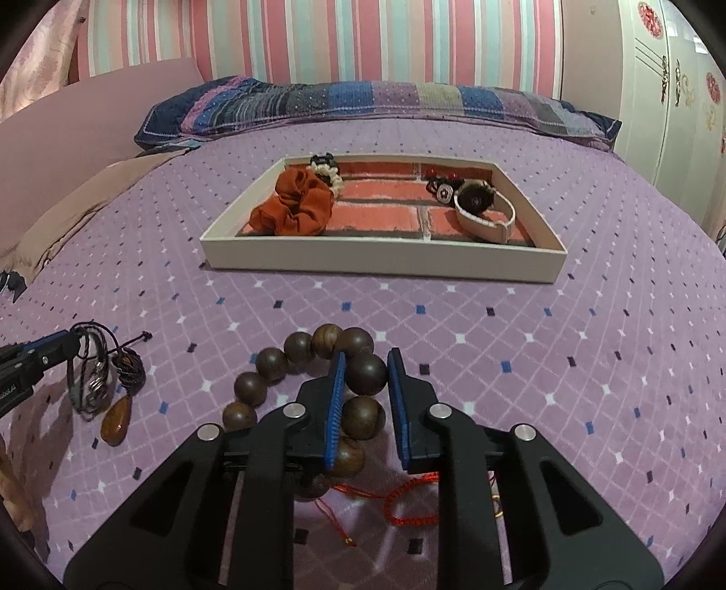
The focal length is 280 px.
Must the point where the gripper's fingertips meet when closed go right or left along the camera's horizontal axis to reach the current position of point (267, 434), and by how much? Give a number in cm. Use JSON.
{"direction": "left", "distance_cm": 2.6}

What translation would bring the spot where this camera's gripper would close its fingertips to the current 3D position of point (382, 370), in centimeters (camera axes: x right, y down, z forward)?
(0.7, -0.2, -1.4)

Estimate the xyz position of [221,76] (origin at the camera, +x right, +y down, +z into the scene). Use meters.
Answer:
(-0.893, -1.343, 1.227)

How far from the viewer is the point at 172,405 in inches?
5.44

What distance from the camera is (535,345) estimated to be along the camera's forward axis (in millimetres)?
165

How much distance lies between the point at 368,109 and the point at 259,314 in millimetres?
918

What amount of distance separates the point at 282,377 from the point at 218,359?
0.163 ft

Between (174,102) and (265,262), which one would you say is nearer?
(265,262)

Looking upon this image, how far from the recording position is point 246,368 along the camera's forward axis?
163 mm

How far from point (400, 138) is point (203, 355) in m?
0.604

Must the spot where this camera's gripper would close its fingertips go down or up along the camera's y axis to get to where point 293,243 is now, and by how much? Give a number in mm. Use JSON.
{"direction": "up", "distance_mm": 72}

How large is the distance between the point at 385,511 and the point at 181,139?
136.1 centimetres

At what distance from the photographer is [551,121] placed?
801mm

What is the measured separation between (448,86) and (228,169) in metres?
0.867

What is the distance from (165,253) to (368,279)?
251 millimetres

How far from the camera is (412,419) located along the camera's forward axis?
0.073 meters

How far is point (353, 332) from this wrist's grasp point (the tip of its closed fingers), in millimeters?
17

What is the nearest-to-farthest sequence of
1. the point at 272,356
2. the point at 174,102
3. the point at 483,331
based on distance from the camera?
the point at 272,356, the point at 483,331, the point at 174,102

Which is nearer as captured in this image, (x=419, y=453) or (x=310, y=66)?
(x=419, y=453)

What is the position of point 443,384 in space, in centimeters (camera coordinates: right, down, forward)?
(4.7, 5.5, 15.1)

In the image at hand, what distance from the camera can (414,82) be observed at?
845 mm

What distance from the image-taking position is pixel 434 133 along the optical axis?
0.658 m

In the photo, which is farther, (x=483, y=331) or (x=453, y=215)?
(x=453, y=215)

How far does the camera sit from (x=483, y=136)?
0.675 meters

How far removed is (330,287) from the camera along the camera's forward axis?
219 millimetres

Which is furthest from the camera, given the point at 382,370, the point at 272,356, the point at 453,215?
the point at 453,215

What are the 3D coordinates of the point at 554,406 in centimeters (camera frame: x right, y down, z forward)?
(11.5, 7.0, 12.8)
